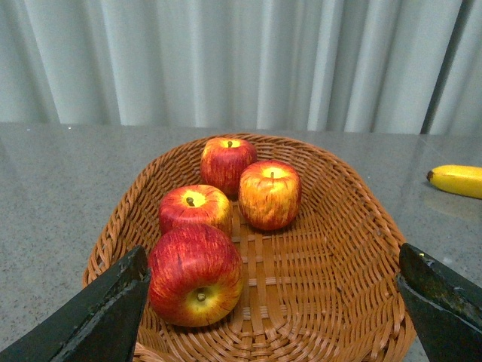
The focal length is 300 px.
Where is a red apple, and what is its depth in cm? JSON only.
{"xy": [199, 204], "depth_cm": 26.8}
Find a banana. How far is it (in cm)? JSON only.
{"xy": [456, 179], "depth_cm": 41.3}
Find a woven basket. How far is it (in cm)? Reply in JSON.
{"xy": [320, 299], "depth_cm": 25.2}
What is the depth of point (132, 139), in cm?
59.5
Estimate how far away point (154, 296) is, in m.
0.196
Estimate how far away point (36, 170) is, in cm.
48.1
